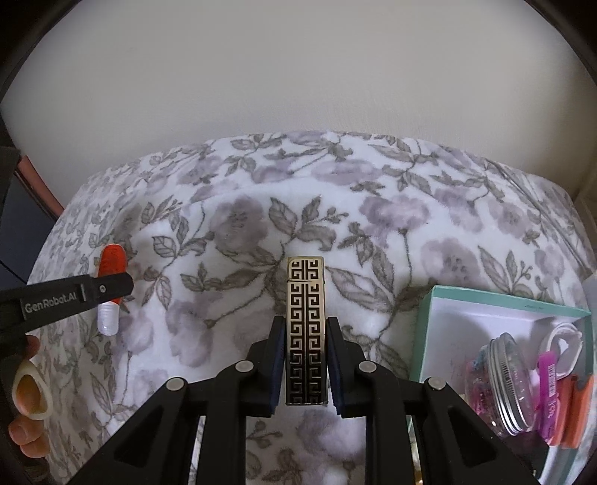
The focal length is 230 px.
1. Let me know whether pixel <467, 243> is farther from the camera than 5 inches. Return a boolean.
true
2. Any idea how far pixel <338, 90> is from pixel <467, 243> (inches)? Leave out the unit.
10.4
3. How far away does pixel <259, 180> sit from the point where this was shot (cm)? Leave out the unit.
25.9
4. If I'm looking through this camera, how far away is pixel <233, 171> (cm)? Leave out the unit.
27.8
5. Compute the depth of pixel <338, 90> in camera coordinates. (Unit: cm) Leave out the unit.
25.7
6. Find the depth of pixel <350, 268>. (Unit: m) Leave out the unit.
0.185
